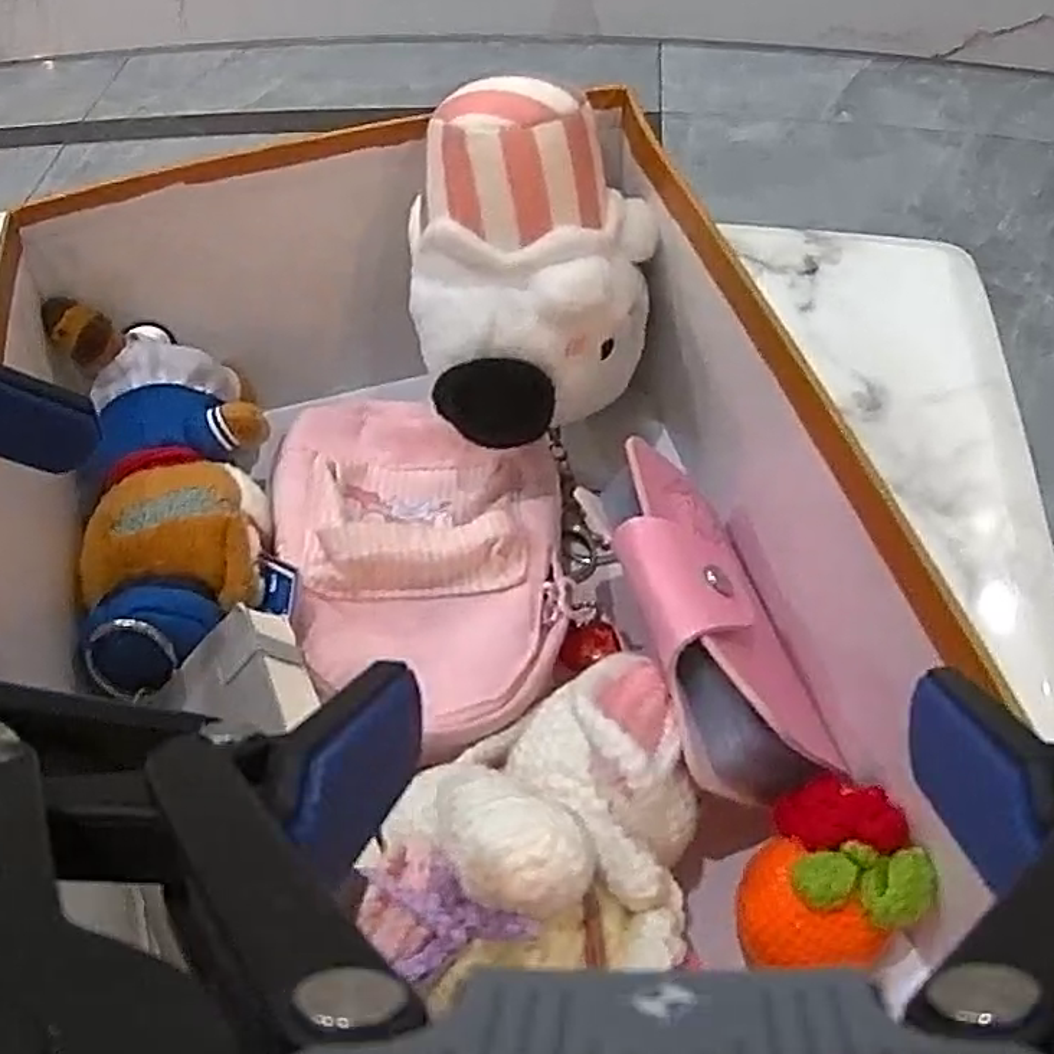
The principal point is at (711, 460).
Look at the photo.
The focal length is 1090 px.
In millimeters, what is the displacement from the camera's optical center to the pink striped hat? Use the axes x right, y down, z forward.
[-44, -76, 304]
